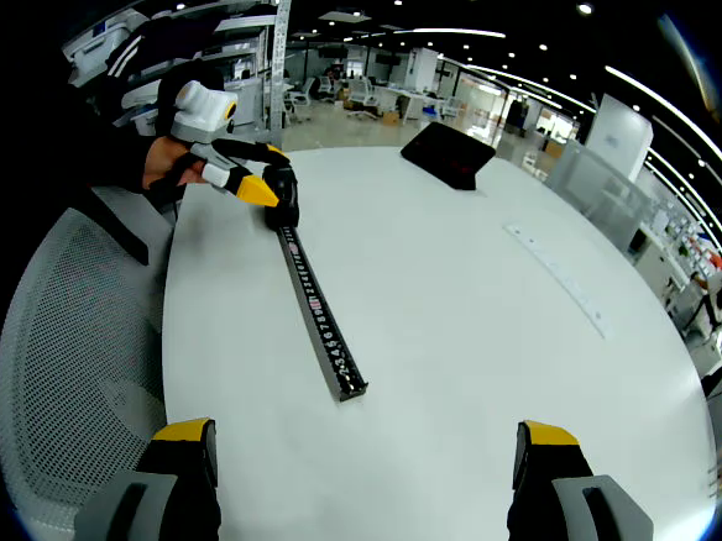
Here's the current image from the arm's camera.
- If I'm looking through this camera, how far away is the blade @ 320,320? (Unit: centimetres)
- Maybe 25.4 centimetres.
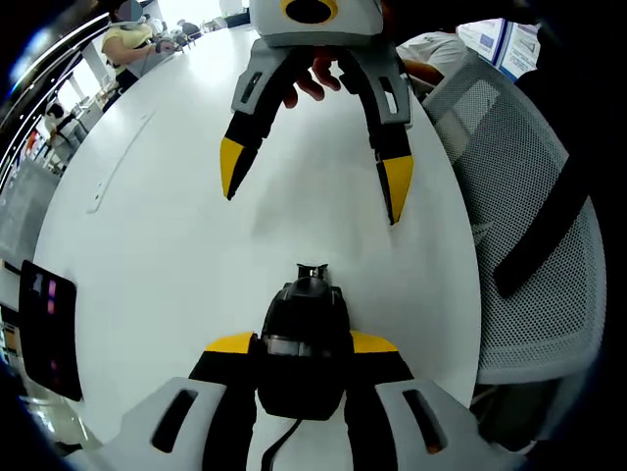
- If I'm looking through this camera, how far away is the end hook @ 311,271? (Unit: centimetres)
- Maybe 17.7 centimetres.
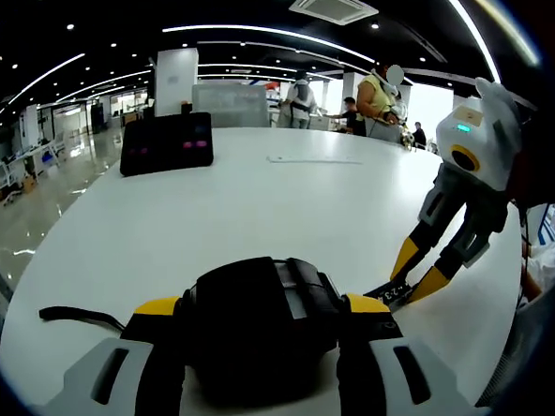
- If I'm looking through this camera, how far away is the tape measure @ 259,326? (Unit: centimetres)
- Maybe 6.6 centimetres.
